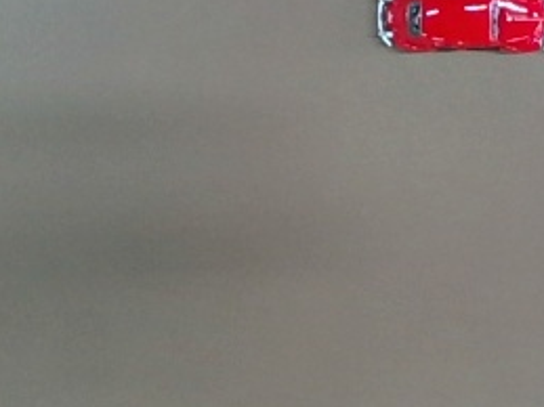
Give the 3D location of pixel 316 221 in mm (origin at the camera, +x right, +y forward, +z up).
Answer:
(33, 587, -12)

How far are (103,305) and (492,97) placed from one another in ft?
1.05

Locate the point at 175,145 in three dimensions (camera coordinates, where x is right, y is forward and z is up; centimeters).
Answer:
(-6.6, 58.7, 4.1)

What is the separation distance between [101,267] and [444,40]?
0.30 meters

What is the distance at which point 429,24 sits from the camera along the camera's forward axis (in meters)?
0.52

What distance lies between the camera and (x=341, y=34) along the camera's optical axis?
54.5cm

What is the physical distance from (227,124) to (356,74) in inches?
3.79

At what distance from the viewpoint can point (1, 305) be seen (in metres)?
0.65

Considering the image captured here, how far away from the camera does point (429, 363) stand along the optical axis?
1.988ft

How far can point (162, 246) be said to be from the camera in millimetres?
611

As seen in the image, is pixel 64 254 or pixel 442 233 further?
pixel 64 254

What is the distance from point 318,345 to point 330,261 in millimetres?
67

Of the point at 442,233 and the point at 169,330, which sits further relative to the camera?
the point at 169,330

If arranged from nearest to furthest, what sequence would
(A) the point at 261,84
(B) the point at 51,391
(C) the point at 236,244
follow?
1. (A) the point at 261,84
2. (C) the point at 236,244
3. (B) the point at 51,391

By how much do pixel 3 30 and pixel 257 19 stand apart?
17.5cm

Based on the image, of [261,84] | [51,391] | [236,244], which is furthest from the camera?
[51,391]

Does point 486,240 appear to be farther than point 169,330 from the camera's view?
No

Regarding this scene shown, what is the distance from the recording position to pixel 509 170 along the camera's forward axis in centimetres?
55.3

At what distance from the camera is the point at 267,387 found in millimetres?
632

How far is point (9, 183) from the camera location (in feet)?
2.02

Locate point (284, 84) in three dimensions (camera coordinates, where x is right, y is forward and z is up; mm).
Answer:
(9, 562, 82)

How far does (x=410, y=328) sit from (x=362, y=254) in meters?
0.07

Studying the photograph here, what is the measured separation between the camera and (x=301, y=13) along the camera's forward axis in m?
0.55
